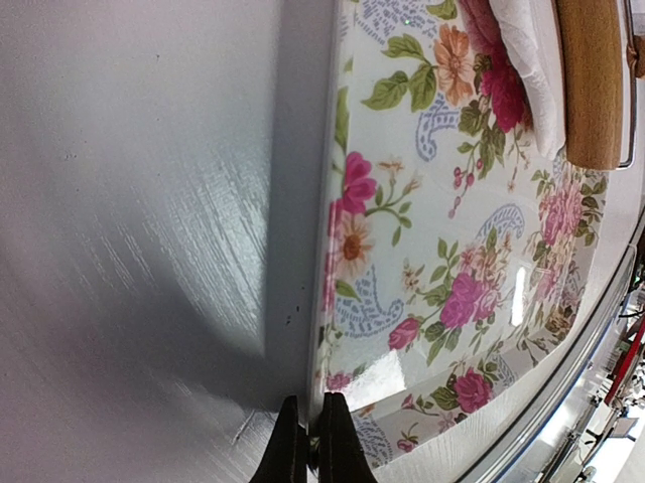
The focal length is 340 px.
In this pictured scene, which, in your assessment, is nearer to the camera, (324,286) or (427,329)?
(324,286)

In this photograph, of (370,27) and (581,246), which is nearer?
(370,27)

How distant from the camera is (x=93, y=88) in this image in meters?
0.054

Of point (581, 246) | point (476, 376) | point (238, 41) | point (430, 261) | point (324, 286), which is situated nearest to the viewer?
point (238, 41)

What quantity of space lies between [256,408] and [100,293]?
57 mm

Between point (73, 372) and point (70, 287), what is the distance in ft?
0.076

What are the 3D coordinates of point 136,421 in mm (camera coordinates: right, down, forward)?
(-48, 50, 75)

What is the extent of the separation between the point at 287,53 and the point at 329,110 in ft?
0.056

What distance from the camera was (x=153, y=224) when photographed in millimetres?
67

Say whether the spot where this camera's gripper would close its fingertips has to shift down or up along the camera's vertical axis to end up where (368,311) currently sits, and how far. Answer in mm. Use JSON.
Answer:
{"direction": "up", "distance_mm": 29}

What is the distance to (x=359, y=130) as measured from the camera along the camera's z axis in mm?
83

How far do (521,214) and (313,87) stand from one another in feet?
0.364

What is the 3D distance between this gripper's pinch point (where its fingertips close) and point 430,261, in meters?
0.060

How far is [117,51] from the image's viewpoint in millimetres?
54

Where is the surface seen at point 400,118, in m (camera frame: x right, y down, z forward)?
(0.024, -0.032, 0.088)

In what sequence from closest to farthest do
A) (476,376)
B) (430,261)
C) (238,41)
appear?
(238,41), (430,261), (476,376)

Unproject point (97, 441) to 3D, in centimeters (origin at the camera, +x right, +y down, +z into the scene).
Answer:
(-6.0, 5.7, 7.0)

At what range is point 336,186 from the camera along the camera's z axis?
0.274 feet

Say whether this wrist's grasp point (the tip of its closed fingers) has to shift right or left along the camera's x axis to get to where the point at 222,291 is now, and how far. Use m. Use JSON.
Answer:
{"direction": "left", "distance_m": 0.022}

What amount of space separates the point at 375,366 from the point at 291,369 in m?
0.032

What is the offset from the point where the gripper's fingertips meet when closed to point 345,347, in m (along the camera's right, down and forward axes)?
(0.009, -0.017, 0.008)

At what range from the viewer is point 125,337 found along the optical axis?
0.069m

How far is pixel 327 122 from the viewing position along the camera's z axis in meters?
0.080

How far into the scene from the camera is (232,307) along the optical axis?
81mm

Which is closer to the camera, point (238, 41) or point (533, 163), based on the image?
point (238, 41)

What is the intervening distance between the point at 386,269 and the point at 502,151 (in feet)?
0.217

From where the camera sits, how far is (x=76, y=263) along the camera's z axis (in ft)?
0.198
